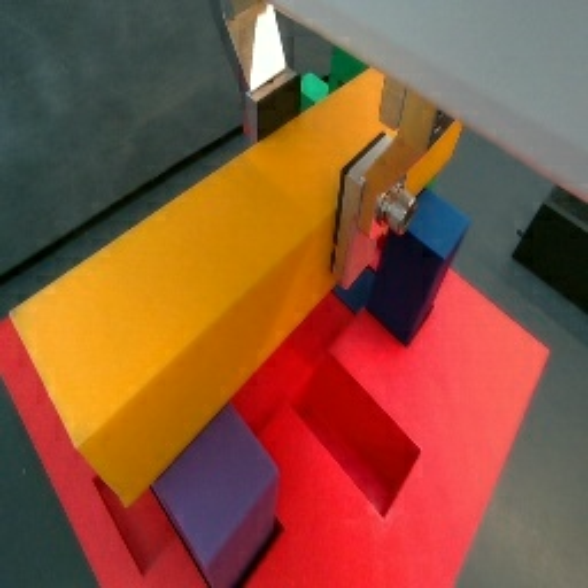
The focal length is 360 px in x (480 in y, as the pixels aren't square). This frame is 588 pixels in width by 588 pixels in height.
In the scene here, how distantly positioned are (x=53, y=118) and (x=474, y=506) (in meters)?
0.355

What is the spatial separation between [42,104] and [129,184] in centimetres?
7.7

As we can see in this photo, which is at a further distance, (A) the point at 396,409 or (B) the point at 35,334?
(A) the point at 396,409

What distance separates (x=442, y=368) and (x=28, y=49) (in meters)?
0.350

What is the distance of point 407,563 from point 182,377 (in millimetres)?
123

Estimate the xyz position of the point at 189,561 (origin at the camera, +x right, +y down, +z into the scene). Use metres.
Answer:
(-0.041, 0.083, 0.148)

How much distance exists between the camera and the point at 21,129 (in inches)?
10.99

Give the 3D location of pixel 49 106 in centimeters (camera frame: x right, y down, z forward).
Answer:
(-19.3, -11.6, 28.9)

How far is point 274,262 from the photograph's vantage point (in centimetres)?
10.4

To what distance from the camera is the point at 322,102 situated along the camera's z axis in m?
0.148

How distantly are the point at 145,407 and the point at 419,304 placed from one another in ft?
0.474

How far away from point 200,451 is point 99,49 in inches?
12.14

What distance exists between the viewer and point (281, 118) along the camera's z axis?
0.444 feet

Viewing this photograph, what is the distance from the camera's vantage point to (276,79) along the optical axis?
0.429ft

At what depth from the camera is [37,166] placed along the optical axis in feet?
0.936

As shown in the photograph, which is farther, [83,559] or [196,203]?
[83,559]

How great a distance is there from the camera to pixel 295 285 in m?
0.118

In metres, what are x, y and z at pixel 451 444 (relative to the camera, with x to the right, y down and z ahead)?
(0.083, 0.056, 0.181)

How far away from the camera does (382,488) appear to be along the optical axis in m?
0.213

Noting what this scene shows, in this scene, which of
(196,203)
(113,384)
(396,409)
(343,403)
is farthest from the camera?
(343,403)

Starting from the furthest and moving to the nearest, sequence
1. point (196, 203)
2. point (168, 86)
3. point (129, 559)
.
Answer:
point (168, 86) → point (129, 559) → point (196, 203)

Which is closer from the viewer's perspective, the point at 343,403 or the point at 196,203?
the point at 196,203

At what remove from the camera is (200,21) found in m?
0.360
